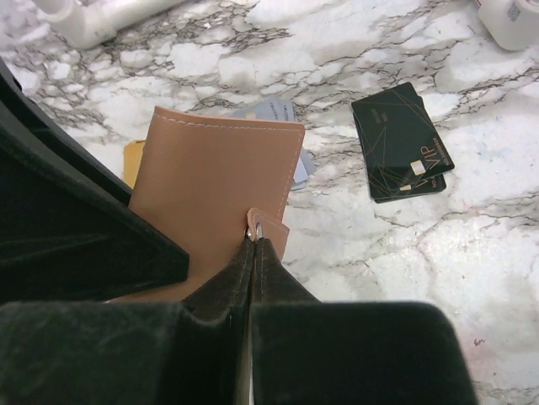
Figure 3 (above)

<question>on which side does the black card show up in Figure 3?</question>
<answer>right</answer>
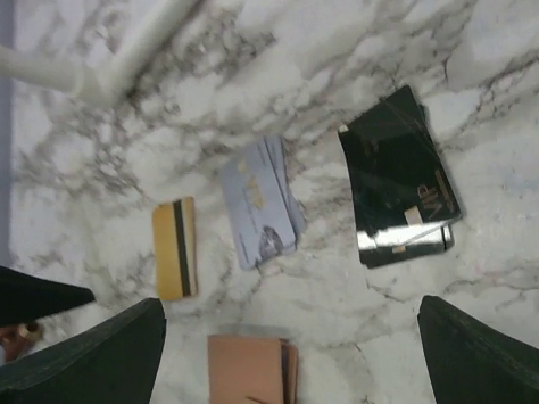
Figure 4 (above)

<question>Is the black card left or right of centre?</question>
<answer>right</answer>
